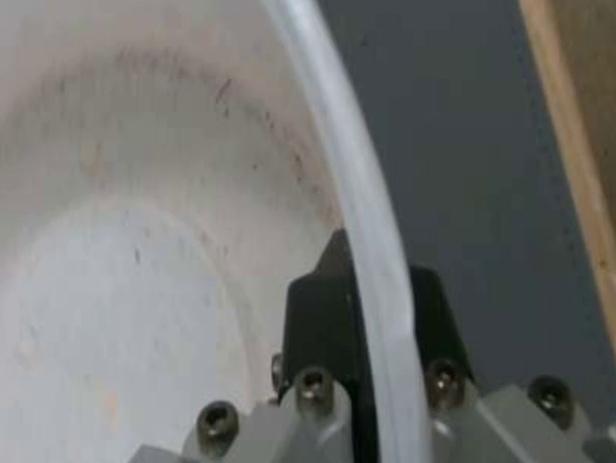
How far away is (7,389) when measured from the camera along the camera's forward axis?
186mm

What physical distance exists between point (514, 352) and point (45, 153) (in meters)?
0.179

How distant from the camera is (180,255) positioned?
0.183m

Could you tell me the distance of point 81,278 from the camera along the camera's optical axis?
0.185m

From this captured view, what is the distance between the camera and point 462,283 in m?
0.182

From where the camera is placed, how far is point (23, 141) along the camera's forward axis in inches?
7.49

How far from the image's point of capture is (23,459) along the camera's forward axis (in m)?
0.183

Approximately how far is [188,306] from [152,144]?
4.6 cm

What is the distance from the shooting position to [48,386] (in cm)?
18.4

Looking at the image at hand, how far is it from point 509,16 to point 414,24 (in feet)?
0.114

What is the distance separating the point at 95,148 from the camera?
186 mm

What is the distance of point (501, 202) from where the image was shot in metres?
0.175

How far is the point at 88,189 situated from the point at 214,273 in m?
0.053

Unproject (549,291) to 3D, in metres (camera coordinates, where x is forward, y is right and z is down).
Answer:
(0.167, 0.081, 0.015)

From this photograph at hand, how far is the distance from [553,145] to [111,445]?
0.569 ft

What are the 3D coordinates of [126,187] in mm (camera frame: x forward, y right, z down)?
(185, -67, -12)

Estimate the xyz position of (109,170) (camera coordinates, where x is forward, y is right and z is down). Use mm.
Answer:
(186, -73, -17)

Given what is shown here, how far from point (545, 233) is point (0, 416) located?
20.0 cm
